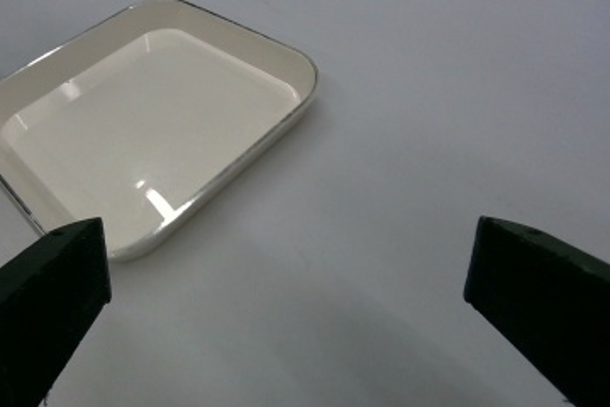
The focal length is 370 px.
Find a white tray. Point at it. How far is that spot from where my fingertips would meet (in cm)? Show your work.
Where the fingertips would meet: at (281, 224), depth ≈ 11.2 cm
White tray: at (124, 126), depth ≈ 20.0 cm
Forward = object depth - fingertip depth = 20.0 - 11.2 = 8.8 cm
Right of the fingertips ≈ -7.8 cm
Down from the fingertips ≈ -4.8 cm
Distance = √(forward² + right² + down²) = √(8.8² + (-7.8)² + (-4.8)²) = 12.7 cm
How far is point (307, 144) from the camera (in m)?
0.182
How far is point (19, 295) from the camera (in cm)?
6.0
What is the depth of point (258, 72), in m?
0.214
